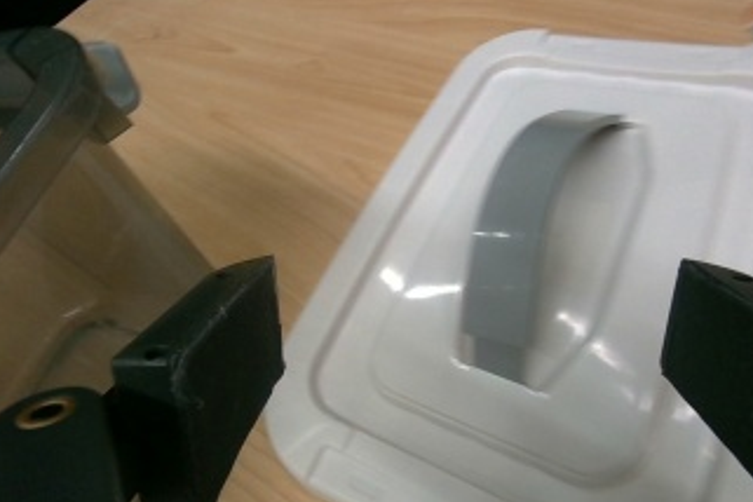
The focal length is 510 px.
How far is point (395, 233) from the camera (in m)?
0.22
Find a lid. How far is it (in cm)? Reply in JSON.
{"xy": [482, 421], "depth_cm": 17.8}
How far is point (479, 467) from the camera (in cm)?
16.9
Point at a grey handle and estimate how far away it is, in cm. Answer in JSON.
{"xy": [507, 249], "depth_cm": 16.3}
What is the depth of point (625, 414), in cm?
16.7
